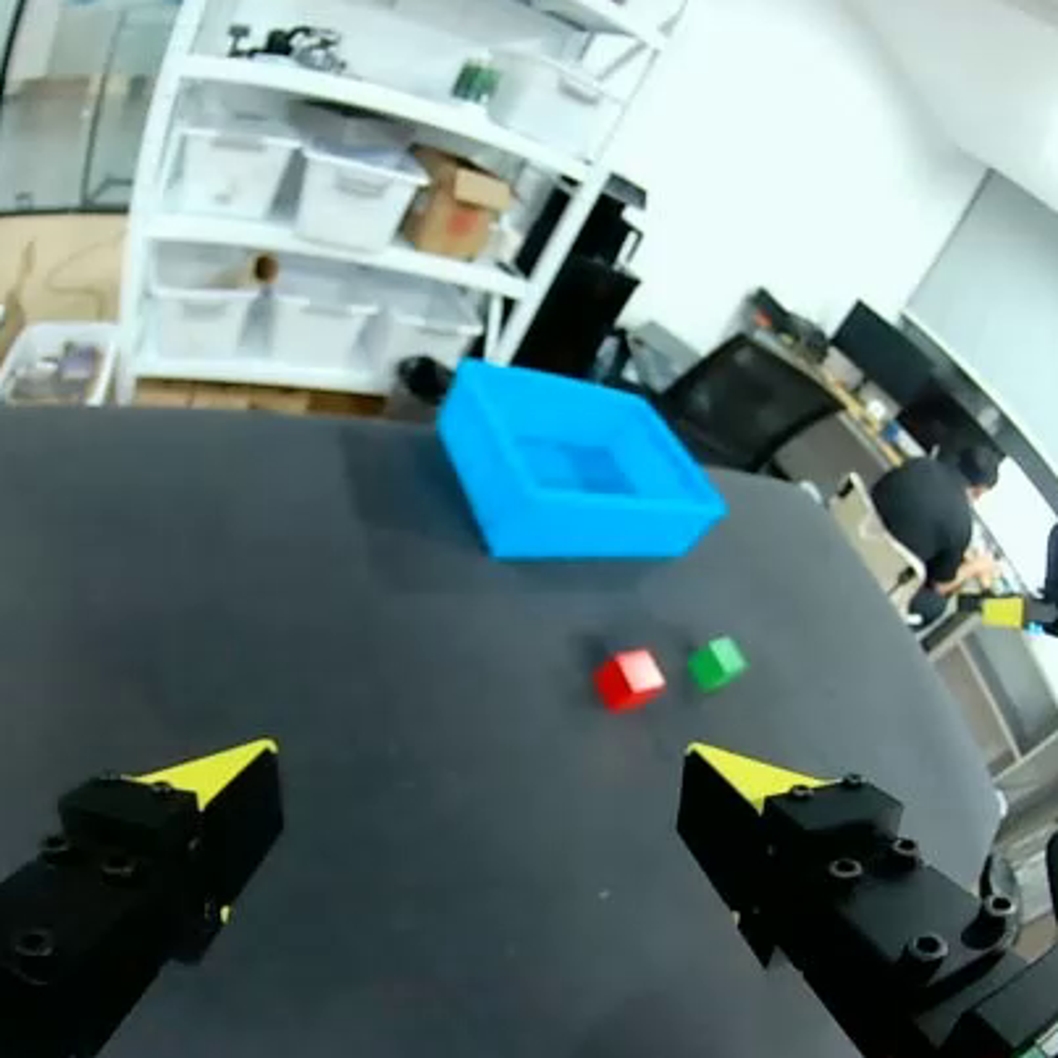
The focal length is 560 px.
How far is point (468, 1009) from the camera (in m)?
0.19
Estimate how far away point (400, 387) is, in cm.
144.8
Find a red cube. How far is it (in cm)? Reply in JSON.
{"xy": [628, 678], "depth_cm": 34.6}
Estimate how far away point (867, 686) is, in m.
0.53
